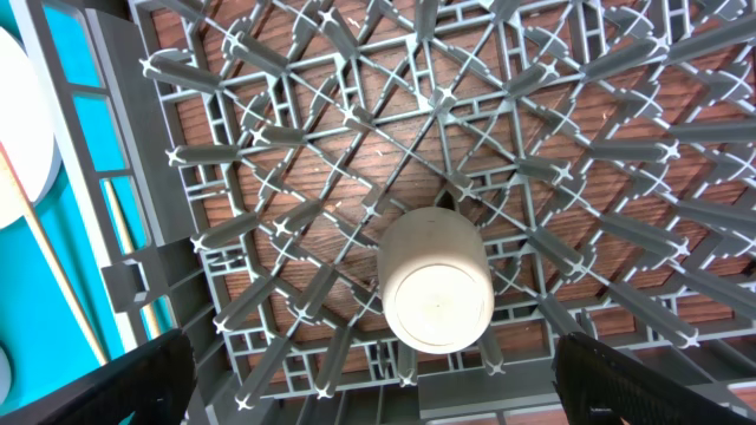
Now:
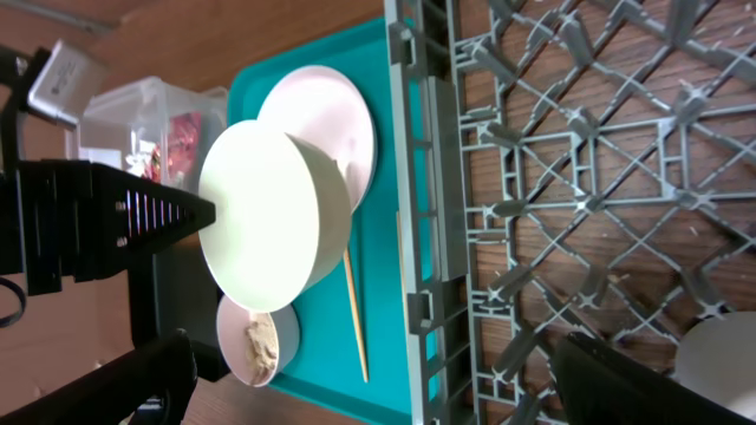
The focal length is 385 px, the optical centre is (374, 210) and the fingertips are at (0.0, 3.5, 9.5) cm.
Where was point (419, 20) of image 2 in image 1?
out of view
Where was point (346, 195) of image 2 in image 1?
out of view
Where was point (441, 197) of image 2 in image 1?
[135, 155]
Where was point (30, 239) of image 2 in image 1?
out of view
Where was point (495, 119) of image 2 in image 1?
[189, 63]
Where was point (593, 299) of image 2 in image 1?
[302, 231]
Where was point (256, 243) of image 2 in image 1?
out of view
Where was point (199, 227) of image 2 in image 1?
out of view
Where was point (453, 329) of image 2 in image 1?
[192, 295]
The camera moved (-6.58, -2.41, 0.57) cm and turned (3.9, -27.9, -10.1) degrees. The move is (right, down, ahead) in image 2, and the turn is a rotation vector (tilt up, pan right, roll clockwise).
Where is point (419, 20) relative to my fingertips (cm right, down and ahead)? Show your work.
Match in image 1: out of view, so can't triangulate
Depth by eye ≈ 28.9 cm
Right of the camera = (x - centre x) · depth / focal length = (419 - 374) · 28.9 / 385 = 3.4 cm
Down from the camera = (y - centre y) · depth / focal length = (20 - 210) · 28.9 / 385 = -14.3 cm
From the fingertips = (right, down, depth) - fingertips = (3.4, -14.3, 28.9) - (0.0, 3.5, 9.5) = (3.4, -17.8, 19.4) cm
Is that point where the fingertips would close? no
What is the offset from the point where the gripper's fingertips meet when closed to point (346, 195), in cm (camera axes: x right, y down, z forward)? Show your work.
Match in image 1: out of view, so can't triangulate
Depth by eye ≈ 23.9 cm
Right of the camera = (x - centre x) · depth / focal length = (346 - 374) · 23.9 / 385 = -1.7 cm
Down from the camera = (y - centre y) · depth / focal length = (195 - 210) · 23.9 / 385 = -0.9 cm
From the fingertips = (right, down, depth) - fingertips = (-1.7, -0.9, 23.9) - (0.0, 3.5, 9.5) = (-1.7, -4.4, 14.4) cm
Is that point where the fingertips would close? no
